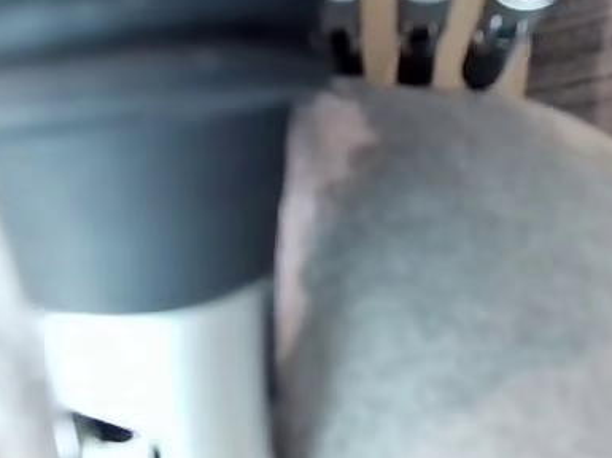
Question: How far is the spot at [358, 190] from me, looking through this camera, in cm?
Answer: Depth: 8.9 centimetres.

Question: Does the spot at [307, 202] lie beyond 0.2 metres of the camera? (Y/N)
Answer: N

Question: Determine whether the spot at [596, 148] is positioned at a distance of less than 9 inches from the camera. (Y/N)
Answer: Y

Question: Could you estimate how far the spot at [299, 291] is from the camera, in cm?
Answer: I'd estimate 8.4 centimetres.

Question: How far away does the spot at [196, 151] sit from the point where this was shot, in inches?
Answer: About 2.0 inches.

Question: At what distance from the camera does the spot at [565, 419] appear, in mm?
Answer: Depth: 69 millimetres.

